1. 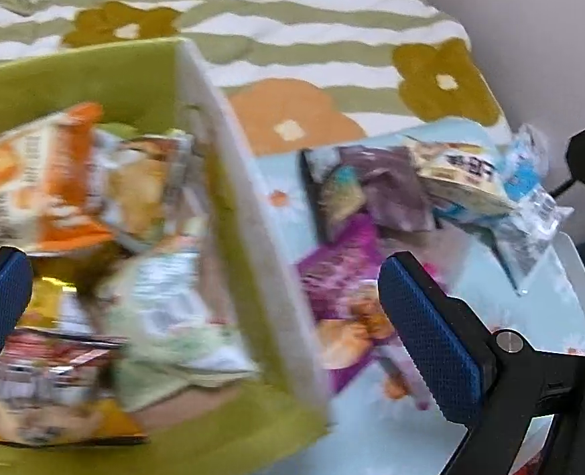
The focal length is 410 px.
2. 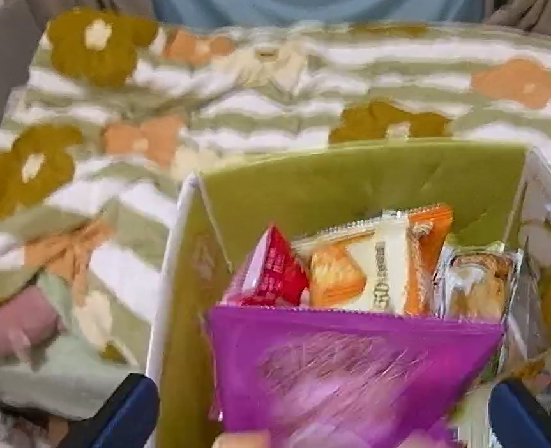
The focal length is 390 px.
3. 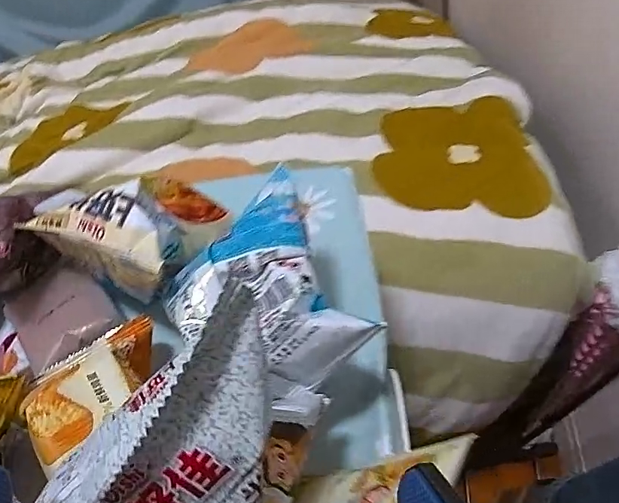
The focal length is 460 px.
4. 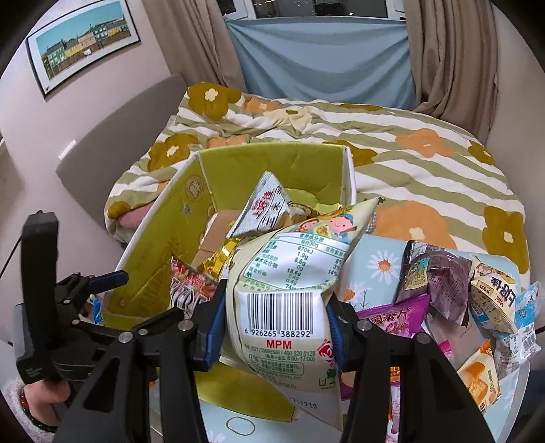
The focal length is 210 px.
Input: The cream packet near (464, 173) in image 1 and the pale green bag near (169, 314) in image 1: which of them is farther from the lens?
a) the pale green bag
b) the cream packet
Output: b
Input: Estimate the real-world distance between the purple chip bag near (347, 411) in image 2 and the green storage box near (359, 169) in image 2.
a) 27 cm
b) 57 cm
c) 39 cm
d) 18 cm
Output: d
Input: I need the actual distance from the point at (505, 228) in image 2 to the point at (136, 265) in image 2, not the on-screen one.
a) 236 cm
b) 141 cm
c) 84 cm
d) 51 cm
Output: d
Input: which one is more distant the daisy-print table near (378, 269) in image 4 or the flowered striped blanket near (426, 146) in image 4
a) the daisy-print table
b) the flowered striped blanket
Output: b
